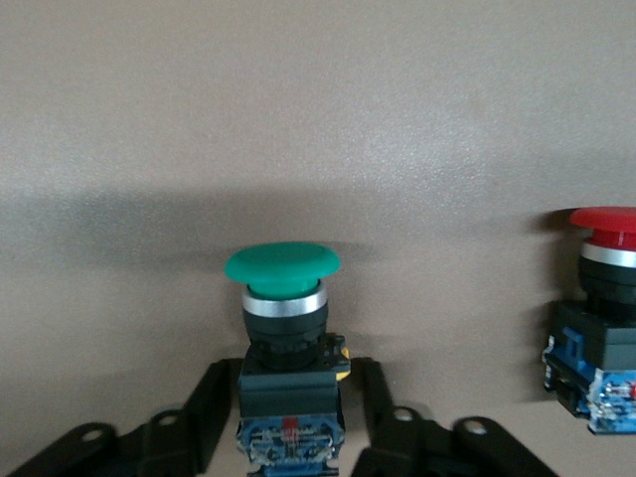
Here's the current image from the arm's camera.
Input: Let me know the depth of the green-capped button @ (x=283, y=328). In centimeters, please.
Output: 12.6 cm
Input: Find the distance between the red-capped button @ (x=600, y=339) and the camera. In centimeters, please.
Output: 13.1 cm
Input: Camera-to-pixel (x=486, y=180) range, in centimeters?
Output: 14.8 cm
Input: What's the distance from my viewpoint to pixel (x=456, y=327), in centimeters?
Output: 15.6 cm
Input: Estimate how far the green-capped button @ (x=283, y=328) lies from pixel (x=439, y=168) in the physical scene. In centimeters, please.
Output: 8.3 cm
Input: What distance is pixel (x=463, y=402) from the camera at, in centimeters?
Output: 16.1 cm
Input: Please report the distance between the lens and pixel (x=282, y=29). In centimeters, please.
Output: 13.8 cm
